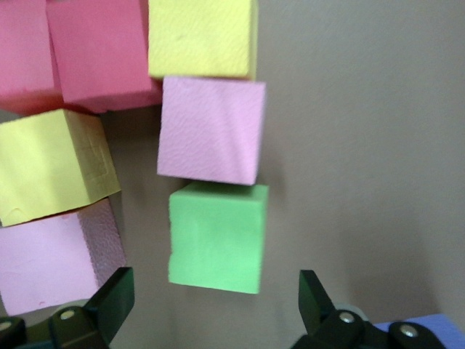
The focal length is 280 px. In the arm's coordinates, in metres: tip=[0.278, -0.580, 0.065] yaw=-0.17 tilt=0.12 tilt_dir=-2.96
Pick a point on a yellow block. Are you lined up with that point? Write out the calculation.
Yellow block: pixel (202, 36)
Spot straight below the gripper: (219, 277)
Error right in the image ≈ -0.006 m
Error up in the image ≈ 0.141 m
Image right, in the arm's axes = (cos(yaw), sin(yaw)) = (cos(-0.17), sin(-0.17)) = (0.986, -0.169)
Image up, in the arm's axes = (-sin(yaw), cos(yaw)) = (0.169, 0.986)
Move = error right * image right + error up * image up = -0.006 * (0.986, -0.169) + 0.141 * (0.169, 0.986) = (0.018, 0.140) m
New position = tip + move = (0.278, -0.580) + (0.018, 0.140) = (0.296, -0.440) m
Length of the move = sqrt(0.018^2 + 0.140^2) = 0.141 m
Lined up (within 0.02 m)? 0.141 >= 0.02, so no
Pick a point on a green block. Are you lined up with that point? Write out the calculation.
Green block: pixel (218, 236)
Spot straight below the gripper: (219, 277)
Error right in the image ≈ 0.001 m
Error up in the image ≈ 0.026 m
Image right, in the arm's axes = (cos(yaw), sin(yaw)) = (cos(-0.17), sin(-0.17)) = (0.986, -0.169)
Image up, in the arm's axes = (-sin(yaw), cos(yaw)) = (0.169, 0.986)
Move = error right * image right + error up * image up = 0.001 * (0.986, -0.169) + 0.026 * (0.169, 0.986) = (0.005, 0.025) m
New position = tip + move = (0.278, -0.580) + (0.005, 0.025) = (0.283, -0.555) m
Length of the move = sqrt(0.005^2 + 0.025^2) = 0.025 m
Lined up (within 0.02 m)? 0.025 >= 0.02, so no
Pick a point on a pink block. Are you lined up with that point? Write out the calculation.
Pink block: pixel (211, 131)
Spot straight below the gripper: (219, 277)
Error right in the image ≈ -0.003 m
Error up in the image ≈ 0.089 m
Image right, in the arm's axes = (cos(yaw), sin(yaw)) = (cos(-0.17), sin(-0.17)) = (0.986, -0.169)
Image up, in the arm's axes = (-sin(yaw), cos(yaw)) = (0.169, 0.986)
Move = error right * image right + error up * image up = -0.003 * (0.986, -0.169) + 0.089 * (0.169, 0.986) = (0.012, 0.088) m
New position = tip + move = (0.278, -0.580) + (0.012, 0.088) = (0.290, -0.492) m
Length of the move = sqrt(0.012^2 + 0.088^2) = 0.089 m
Lined up (within 0.02 m)? 0.089 >= 0.02, so no
